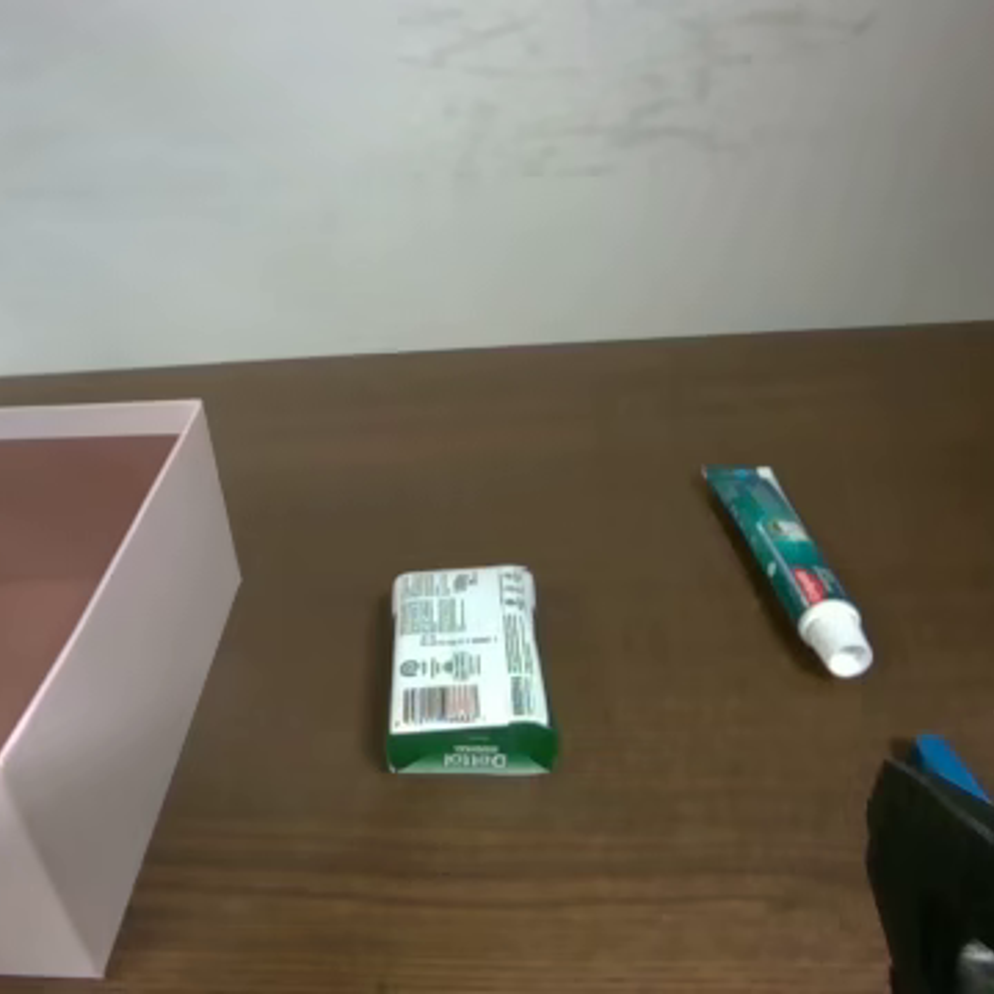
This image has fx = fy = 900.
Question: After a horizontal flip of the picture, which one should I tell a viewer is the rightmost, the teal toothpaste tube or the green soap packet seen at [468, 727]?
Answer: the green soap packet

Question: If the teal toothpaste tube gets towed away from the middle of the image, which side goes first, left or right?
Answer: right

